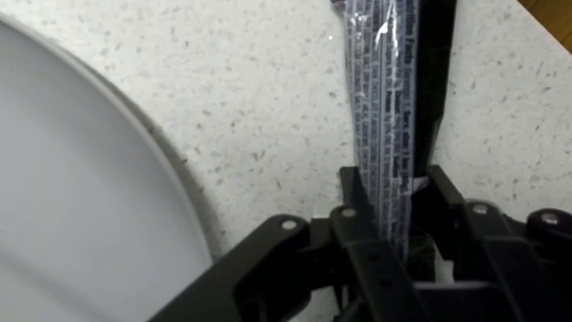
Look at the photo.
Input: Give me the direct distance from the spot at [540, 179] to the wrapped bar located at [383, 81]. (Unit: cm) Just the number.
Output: 8.5
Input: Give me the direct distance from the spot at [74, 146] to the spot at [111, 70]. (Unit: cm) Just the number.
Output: 3.4
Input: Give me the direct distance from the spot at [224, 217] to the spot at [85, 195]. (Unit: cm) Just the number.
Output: 5.7
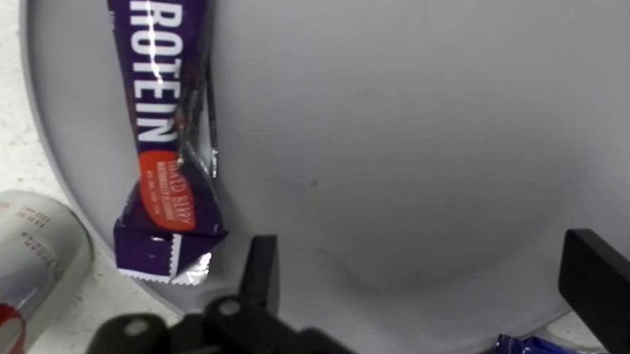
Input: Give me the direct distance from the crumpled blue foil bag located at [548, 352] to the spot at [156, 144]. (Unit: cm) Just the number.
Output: 19.5
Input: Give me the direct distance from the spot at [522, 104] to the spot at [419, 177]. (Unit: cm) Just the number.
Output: 5.1
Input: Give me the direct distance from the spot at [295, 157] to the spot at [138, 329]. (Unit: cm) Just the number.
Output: 12.9
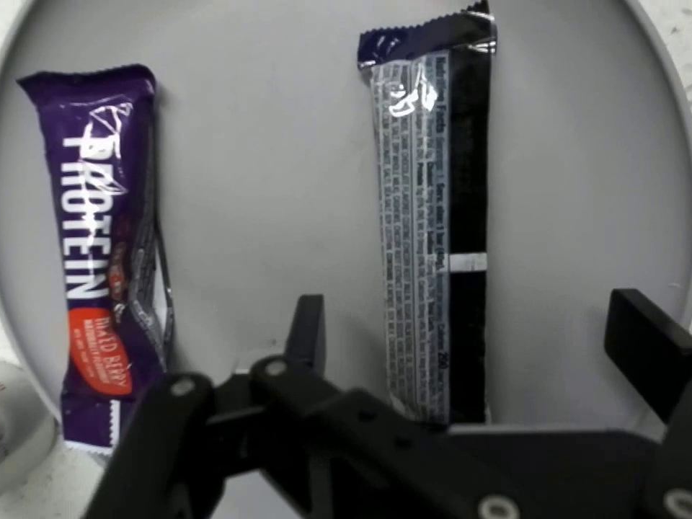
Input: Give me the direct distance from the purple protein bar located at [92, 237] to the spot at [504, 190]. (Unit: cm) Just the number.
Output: 14.5
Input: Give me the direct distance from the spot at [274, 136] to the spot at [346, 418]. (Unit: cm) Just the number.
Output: 13.2
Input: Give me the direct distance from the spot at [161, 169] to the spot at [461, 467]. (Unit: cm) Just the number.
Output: 17.1
